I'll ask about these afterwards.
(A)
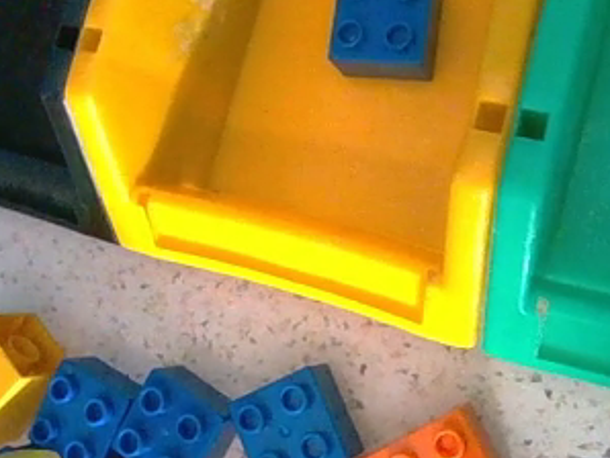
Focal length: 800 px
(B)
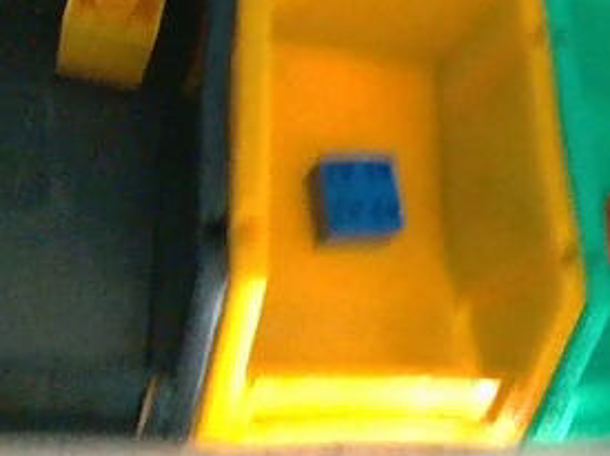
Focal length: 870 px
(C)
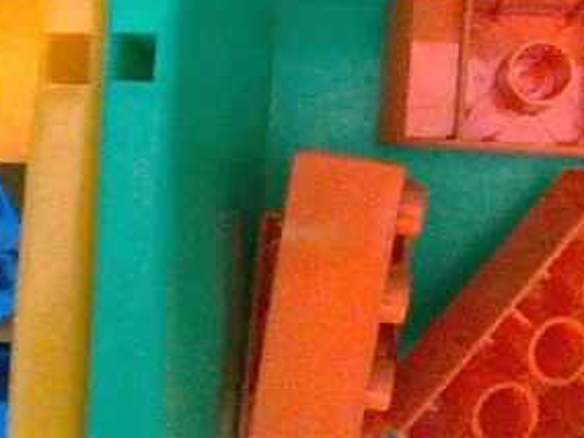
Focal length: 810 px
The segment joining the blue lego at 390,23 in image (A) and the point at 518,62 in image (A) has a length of 7.9 centimetres.
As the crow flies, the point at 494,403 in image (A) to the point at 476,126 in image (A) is 10.7 centimetres.
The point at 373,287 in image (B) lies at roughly 35.0 centimetres from the camera.
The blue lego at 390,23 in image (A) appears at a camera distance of 25.5 centimetres.
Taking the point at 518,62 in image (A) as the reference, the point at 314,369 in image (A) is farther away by 7.8 centimetres.
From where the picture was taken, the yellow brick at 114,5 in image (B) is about 31.0 centimetres away.
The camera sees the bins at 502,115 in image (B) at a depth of 32.9 centimetres.
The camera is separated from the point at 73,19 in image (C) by 11.1 centimetres.
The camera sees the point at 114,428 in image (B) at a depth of 27.8 centimetres.
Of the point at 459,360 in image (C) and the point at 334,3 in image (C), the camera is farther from the point at 334,3 in image (C).
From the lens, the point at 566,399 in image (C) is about 15.5 centimetres away.
